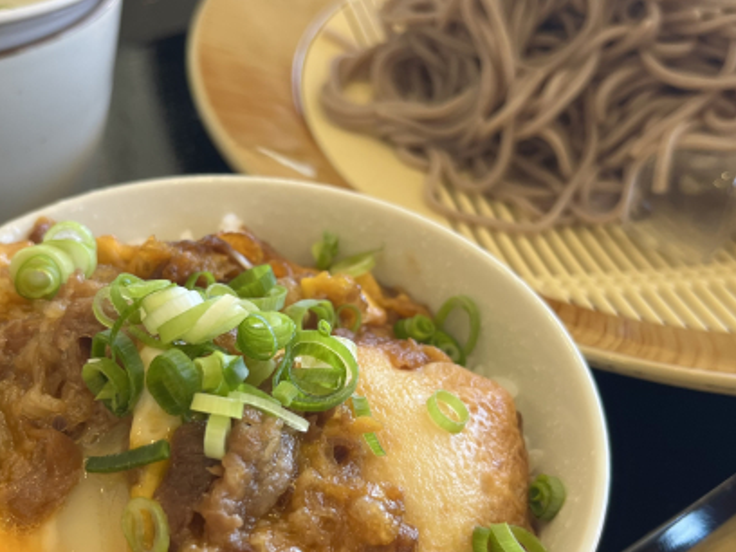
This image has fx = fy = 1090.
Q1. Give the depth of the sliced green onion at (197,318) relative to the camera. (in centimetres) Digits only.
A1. 16.2

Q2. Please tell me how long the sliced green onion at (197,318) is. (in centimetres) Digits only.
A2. 1.5

